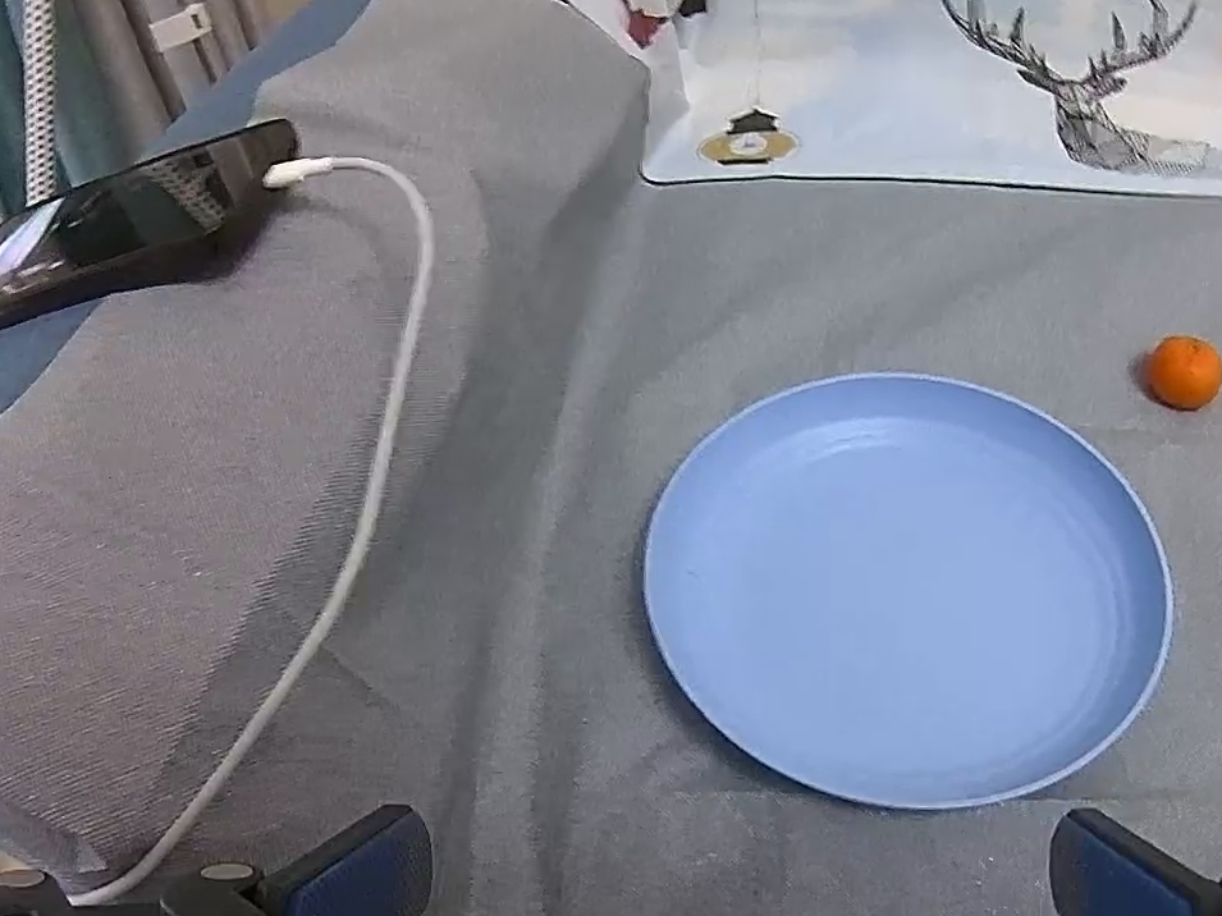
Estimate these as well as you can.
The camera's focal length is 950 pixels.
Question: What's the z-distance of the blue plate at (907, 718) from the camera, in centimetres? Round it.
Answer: Approximately 33 centimetres.

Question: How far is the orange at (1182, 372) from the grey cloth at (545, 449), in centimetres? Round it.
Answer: That's roughly 30 centimetres.

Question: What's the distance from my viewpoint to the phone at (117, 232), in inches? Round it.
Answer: Estimated at 10 inches.

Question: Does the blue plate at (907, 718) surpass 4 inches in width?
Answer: Yep

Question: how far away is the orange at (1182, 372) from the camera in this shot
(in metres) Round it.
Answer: Roughly 0.42 metres.

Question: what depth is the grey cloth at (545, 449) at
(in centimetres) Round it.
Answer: Its depth is about 41 centimetres.

